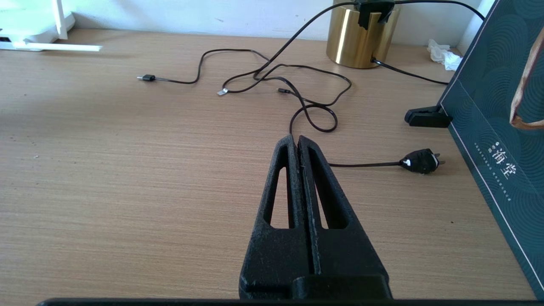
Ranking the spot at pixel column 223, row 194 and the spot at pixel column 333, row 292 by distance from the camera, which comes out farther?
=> The spot at pixel column 223, row 194.
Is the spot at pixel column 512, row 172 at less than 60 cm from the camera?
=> Yes.
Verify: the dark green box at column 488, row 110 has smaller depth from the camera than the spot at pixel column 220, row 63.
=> Yes.
